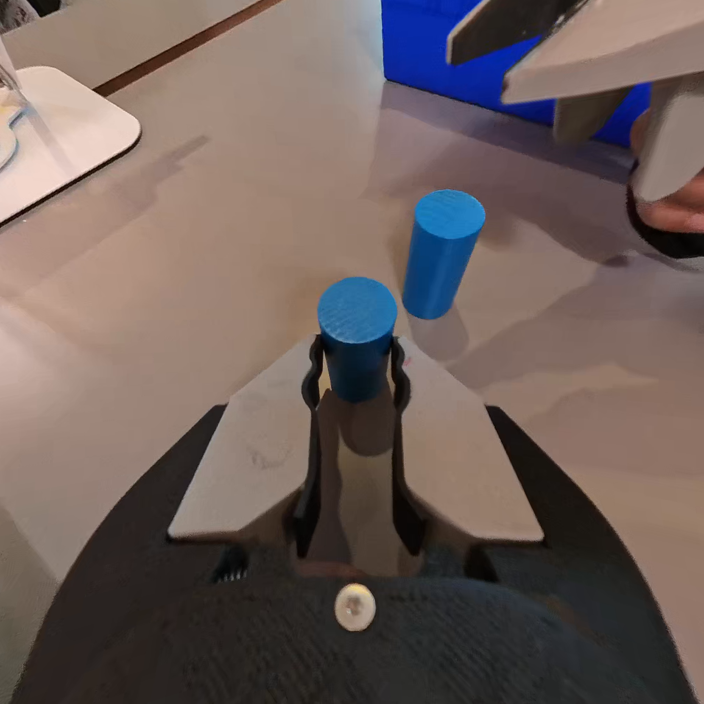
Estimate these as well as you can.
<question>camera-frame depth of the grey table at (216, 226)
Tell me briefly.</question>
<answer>About 23.3 cm from the camera.</answer>
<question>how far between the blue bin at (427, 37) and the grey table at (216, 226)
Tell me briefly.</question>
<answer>About 21.2 cm.</answer>
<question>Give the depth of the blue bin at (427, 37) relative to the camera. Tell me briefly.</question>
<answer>About 26.6 cm.</answer>
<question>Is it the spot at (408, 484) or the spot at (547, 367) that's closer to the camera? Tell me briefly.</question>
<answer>the spot at (408, 484)</answer>
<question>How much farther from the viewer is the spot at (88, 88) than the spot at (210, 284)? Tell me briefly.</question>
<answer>9.7 cm more distance.</answer>
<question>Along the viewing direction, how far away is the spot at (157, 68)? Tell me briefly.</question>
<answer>I'd say 32.9 cm.</answer>
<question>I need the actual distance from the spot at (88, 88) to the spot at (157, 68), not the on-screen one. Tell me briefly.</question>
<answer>6.2 cm or so.</answer>
